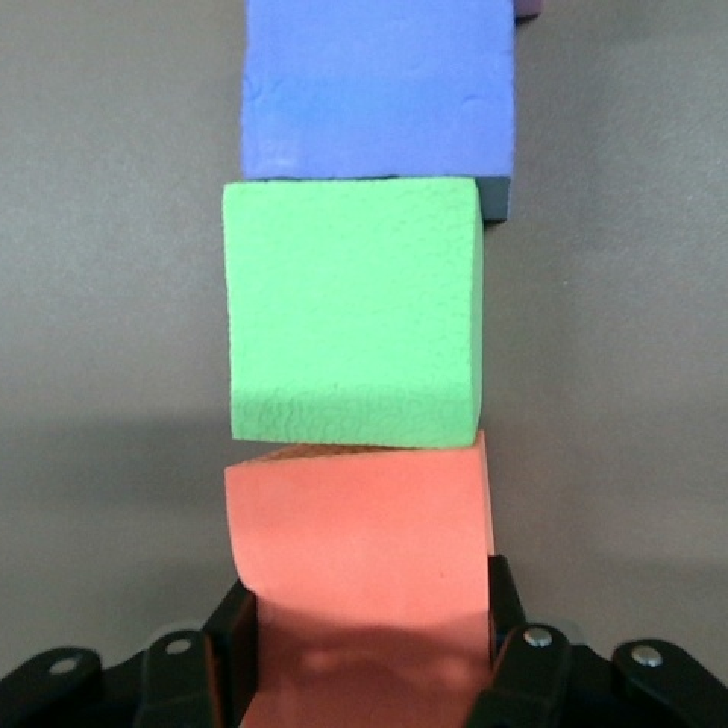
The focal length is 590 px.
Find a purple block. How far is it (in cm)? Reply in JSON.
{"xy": [361, 90], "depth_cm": 12.9}
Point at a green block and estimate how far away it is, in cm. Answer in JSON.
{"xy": [355, 276], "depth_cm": 12.7}
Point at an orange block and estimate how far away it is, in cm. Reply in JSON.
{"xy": [361, 545], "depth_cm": 13.2}
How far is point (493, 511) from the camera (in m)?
0.189
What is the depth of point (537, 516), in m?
0.187
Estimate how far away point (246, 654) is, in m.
0.128
